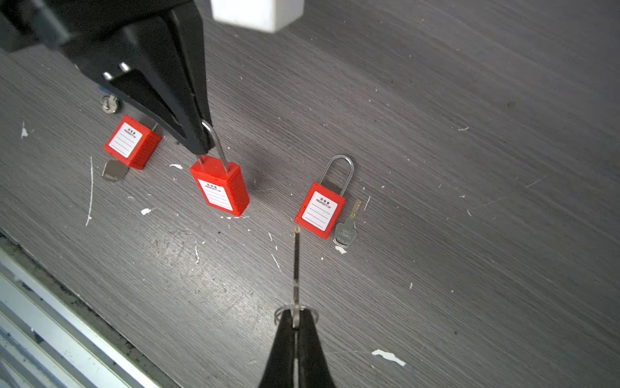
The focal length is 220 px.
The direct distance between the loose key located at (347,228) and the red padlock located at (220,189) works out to 13.8 cm.
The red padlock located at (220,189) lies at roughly 18.2 cm from the camera.
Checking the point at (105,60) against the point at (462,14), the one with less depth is the point at (105,60).
